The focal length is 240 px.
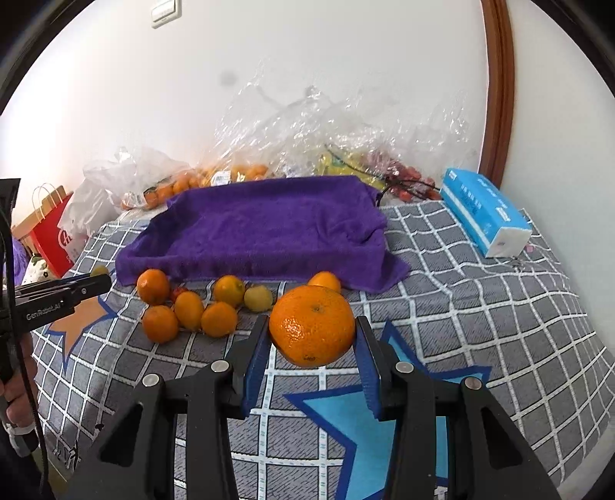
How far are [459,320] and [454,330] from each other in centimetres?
1.3

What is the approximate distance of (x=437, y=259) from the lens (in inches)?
10.67

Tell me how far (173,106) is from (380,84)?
1.598 ft

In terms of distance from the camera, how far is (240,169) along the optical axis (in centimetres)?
44.6

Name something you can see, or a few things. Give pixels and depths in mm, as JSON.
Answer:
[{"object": "blue star", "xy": [346, 419], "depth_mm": 143}, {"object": "tissue pack", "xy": [484, 214], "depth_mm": 251}, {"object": "towel stand plastic bags", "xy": [308, 127], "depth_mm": 412}]

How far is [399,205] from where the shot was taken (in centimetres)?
35.8

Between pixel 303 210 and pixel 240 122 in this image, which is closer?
pixel 303 210

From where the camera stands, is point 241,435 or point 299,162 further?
point 299,162

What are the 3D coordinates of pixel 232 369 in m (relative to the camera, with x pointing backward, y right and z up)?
(-0.073, -0.028, -0.037)

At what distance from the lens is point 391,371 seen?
0.072 meters

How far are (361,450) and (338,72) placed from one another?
0.594 m

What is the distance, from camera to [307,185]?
39.5cm

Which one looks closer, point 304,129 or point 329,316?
point 329,316

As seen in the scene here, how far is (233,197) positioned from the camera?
403 mm

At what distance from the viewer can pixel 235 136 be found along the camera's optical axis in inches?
16.88

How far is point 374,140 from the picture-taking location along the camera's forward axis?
0.369 meters

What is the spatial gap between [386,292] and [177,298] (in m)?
0.219

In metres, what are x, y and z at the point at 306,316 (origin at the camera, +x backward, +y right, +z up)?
(-0.101, -0.003, -0.024)
